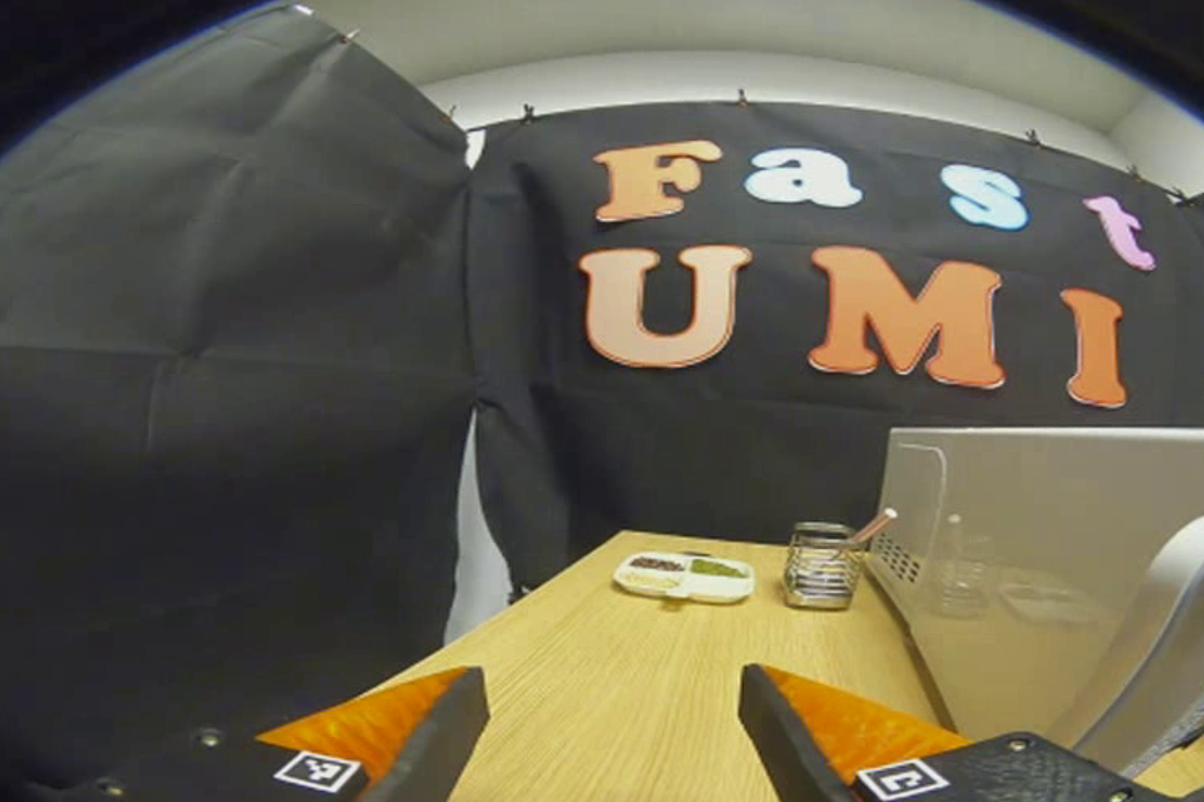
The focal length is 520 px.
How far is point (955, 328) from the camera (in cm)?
74.0
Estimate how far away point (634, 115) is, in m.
0.917
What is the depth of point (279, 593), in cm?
66.4
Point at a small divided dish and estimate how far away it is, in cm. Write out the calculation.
Location: (683, 575)
Edges: (615, 570), (755, 583)
Size in the image = sqrt((755 - 615)^2 + (583 - 570)^2) = 141 px
Real size ≈ 17.3 cm
Distance = focal length * real size / size in the image = 520 * 17.3 / 141 = 63.8 cm
